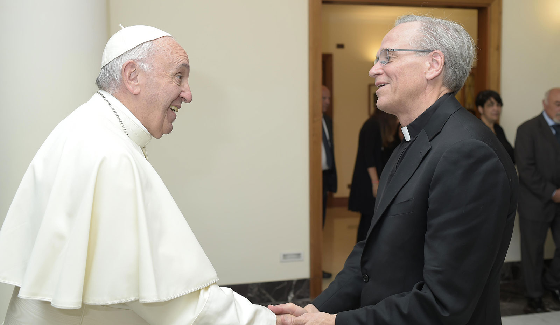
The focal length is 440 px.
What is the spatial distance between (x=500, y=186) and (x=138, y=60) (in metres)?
1.26

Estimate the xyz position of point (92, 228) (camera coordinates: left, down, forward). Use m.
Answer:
(0.55, 0.20, 1.32)

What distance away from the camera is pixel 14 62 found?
240cm

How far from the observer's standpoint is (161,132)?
1.70 m

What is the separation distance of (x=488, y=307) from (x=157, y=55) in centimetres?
143

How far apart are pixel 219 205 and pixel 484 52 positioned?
308 centimetres

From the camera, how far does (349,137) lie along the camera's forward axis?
9.03 m

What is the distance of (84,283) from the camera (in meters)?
1.31

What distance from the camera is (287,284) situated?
413 cm

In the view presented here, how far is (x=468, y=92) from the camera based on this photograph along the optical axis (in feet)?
26.2

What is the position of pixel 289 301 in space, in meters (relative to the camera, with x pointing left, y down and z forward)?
(-0.09, 1.32, 4.21)

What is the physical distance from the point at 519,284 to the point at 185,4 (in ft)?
13.8

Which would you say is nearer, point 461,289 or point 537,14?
point 461,289

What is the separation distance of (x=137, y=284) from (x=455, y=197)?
0.97 metres

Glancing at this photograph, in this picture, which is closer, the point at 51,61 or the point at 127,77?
the point at 127,77

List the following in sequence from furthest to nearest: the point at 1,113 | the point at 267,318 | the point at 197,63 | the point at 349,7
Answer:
the point at 349,7 > the point at 197,63 > the point at 1,113 > the point at 267,318

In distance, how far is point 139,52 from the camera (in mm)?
1594

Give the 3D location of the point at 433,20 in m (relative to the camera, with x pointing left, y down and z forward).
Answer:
(-0.55, -0.51, 1.59)

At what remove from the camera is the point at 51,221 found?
130cm

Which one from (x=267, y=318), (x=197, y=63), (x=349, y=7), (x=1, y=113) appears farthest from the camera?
(x=349, y=7)

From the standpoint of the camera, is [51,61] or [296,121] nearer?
[51,61]

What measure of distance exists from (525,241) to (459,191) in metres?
3.53

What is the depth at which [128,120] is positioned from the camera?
156 cm
